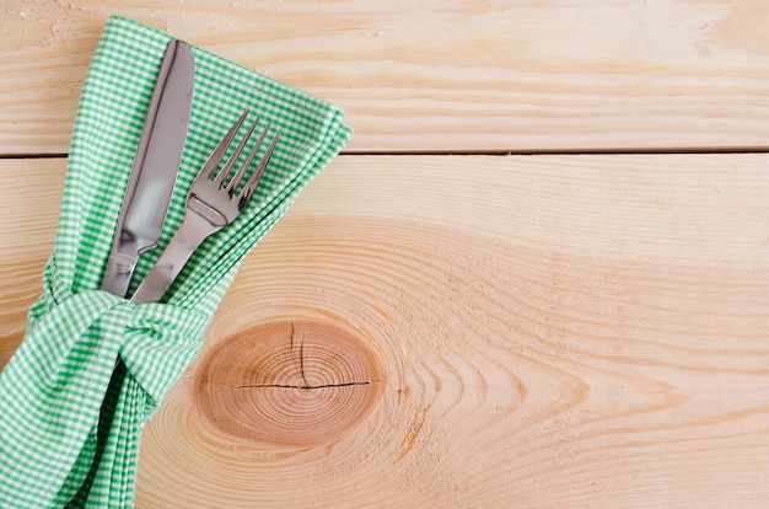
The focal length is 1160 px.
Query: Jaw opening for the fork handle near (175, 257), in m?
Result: 0.013
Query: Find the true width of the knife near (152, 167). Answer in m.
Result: 0.023
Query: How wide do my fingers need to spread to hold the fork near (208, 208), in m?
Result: 0.029
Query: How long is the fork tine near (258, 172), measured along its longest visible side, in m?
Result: 0.047
